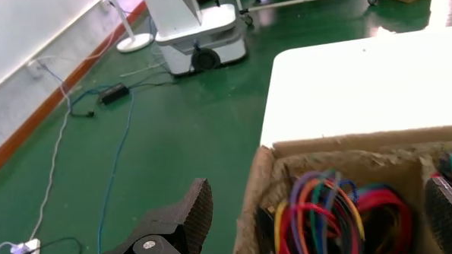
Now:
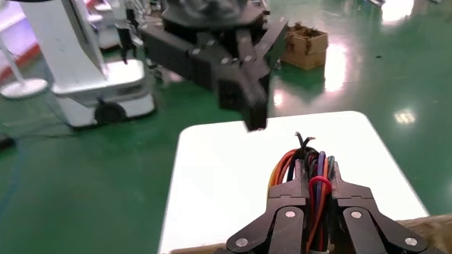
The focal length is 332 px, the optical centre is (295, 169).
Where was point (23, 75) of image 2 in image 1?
[134, 31]
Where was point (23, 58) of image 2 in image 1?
[133, 14]
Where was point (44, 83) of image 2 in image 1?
[149, 36]
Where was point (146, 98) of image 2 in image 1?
[238, 43]
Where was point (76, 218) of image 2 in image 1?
[179, 159]
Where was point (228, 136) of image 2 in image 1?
[324, 57]
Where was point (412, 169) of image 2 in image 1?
out of view
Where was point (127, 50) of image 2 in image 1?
out of view
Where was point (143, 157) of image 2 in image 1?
[236, 102]
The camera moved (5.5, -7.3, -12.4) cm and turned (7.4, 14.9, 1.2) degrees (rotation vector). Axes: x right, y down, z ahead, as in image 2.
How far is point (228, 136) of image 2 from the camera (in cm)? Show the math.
Match in image 1: (324, 57)
Lens distortion: small
Without the rotation = (324, 57) rotated by (-7.4, -14.9, -1.2) degrees = (236, 103)
Disparity in y = 103 - 136 = -33 px
Pixels from centre = 103 - 169 = -66 px
Depth = (focal length × move down - pixels from centre × move ahead) / disparity = (332 × (-7.3) - (-66) × (-12.4)) / (-33) = (-2423.6 - 818.4) / (-33) = -3242 / (-33) = 98.2 cm
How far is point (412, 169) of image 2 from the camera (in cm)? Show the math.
Match in image 1: out of view, so can't triangulate
Depth ≈ 200.1 cm
